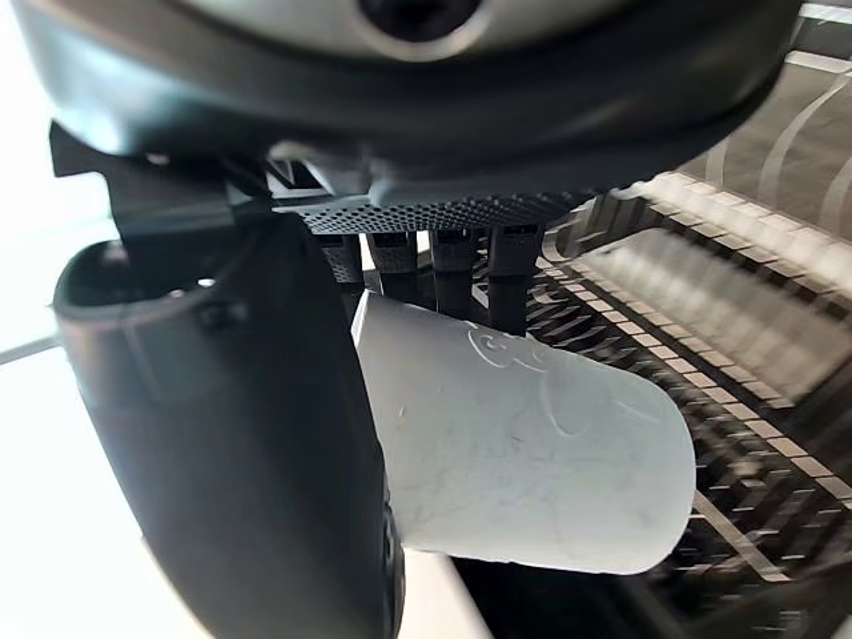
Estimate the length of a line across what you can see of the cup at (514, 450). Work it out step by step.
Real size ≈ 5.8 cm
Endpoints: (484, 559), (544, 345)
Apparent size = √((544 - 484)² + (559 - 345)²) = 222 px
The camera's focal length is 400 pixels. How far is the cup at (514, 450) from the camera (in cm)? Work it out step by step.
Distance from the camera = focal length · real size / apparent size = 400 · 5.8 / 222 = 10.5 cm
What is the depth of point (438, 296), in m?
0.14
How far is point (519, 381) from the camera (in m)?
0.10
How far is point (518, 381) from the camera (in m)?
0.10
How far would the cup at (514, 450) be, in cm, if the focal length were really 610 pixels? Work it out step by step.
Distance from the camera = focal length · real size / apparent size = 610 · 5.8 / 222 = 15.9 cm
